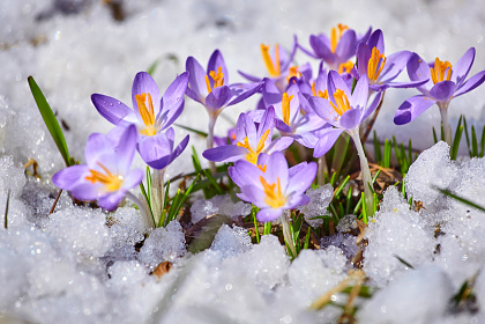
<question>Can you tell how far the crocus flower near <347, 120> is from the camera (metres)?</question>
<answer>0.342 m</answer>
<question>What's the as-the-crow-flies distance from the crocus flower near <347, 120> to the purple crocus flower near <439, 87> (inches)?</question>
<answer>2.2 in</answer>
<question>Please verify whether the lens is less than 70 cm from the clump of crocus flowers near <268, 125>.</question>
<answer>Yes</answer>
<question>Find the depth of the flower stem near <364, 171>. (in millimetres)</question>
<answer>360 mm</answer>
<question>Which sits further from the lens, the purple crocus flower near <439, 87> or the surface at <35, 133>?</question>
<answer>The surface at <35, 133></answer>
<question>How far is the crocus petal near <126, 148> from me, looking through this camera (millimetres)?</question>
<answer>324 mm</answer>
